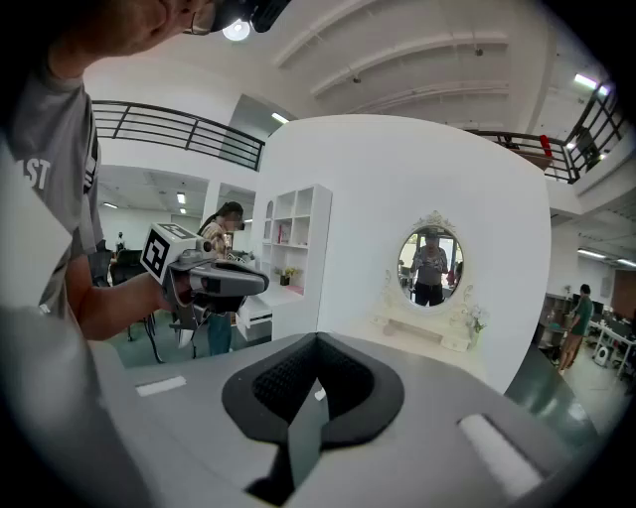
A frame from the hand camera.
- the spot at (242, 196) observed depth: 3.36 m
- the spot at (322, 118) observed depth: 1.75 m
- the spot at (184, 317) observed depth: 0.17 m
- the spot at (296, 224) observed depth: 1.60 m
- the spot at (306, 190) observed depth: 1.49 m
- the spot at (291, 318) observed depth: 1.38 m
